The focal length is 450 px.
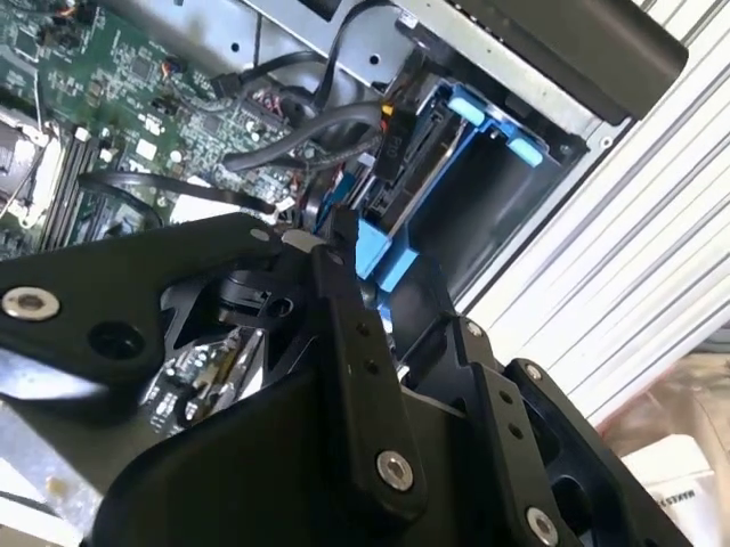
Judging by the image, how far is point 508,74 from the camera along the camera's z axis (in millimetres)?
173

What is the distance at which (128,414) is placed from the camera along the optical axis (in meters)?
0.065

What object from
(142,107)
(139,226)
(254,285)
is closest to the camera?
(254,285)

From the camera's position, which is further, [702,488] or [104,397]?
[702,488]

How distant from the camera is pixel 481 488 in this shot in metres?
0.076

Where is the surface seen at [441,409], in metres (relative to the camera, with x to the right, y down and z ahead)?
(0.016, 0.028, 0.092)

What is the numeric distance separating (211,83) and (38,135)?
0.504ft

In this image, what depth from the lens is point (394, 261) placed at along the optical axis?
0.231 metres

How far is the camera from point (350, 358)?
0.265ft

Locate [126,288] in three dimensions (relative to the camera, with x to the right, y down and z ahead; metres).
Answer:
(-0.039, 0.003, 0.073)

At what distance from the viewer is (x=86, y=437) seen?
0.200ft

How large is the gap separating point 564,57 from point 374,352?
0.479ft

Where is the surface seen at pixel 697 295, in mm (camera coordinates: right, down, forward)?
(295, 21, 395)

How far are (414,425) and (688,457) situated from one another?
2.003ft

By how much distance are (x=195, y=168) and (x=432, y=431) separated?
12.54 inches

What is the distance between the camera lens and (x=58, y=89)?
1.067 feet

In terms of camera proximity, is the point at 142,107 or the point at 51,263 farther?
the point at 142,107

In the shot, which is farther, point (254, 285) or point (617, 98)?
point (617, 98)

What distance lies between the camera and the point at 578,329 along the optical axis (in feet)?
1.375

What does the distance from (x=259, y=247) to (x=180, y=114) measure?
10.86 inches

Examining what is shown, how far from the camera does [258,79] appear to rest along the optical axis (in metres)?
0.313

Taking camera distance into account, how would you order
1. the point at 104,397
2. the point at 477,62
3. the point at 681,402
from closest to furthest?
the point at 104,397, the point at 477,62, the point at 681,402
